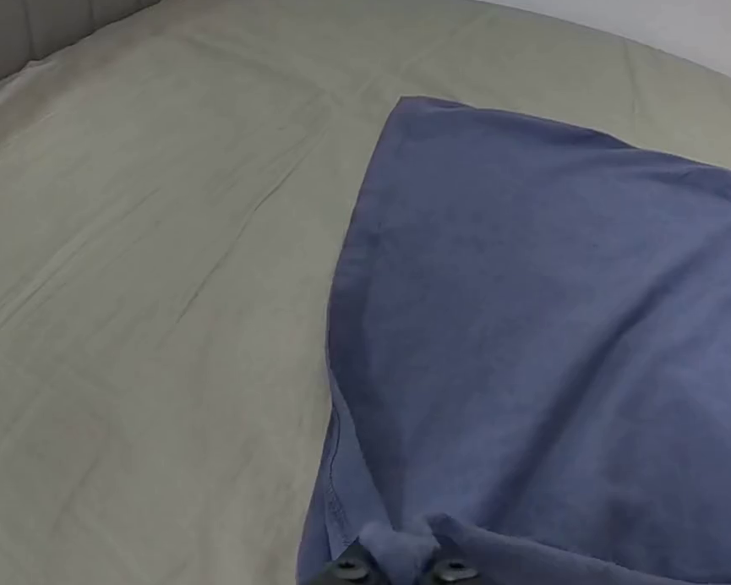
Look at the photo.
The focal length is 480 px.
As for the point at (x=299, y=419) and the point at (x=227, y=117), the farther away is the point at (x=227, y=117).
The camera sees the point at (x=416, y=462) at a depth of 18.8 cm.
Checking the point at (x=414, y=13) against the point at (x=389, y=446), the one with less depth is the point at (x=389, y=446).
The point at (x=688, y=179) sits 37.9 cm from the camera.
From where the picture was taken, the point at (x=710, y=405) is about 20.9 cm away.
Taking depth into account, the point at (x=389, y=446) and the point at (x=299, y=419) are 4.1 cm apart.
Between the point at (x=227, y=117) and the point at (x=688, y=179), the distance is 42.8 cm.
